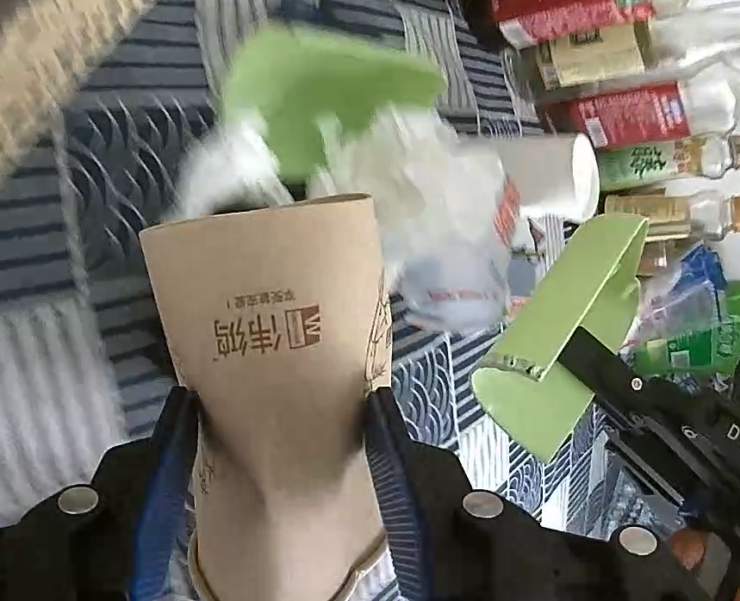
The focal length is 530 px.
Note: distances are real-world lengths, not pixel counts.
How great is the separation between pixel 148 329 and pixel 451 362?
0.214m

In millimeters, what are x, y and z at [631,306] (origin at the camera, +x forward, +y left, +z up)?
(221, -119, -4)

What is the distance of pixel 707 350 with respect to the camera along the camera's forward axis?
0.671 meters

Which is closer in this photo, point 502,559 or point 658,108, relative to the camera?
point 502,559

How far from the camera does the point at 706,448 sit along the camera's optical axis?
175 millimetres

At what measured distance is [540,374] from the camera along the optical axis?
0.507 ft

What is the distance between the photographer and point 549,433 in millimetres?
206

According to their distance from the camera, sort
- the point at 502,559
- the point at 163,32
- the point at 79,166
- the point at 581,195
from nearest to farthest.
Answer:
the point at 502,559 → the point at 79,166 → the point at 163,32 → the point at 581,195

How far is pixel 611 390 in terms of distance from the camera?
0.673 feet

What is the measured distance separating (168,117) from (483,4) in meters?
0.282

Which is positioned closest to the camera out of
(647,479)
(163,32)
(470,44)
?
(163,32)

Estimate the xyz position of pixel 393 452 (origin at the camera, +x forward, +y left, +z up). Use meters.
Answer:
(0.099, -0.005, -0.029)

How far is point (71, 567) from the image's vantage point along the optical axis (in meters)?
0.058

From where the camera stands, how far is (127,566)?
0.062 metres

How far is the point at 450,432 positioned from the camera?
357 mm

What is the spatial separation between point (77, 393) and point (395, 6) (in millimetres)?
295

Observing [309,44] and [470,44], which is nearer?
[309,44]

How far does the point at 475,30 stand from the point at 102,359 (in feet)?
1.180

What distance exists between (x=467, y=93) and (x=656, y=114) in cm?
18.2

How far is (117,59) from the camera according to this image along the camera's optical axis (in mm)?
179

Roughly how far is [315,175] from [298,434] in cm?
14.0

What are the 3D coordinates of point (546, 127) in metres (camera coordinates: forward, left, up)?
(0.465, -0.171, 0.159)
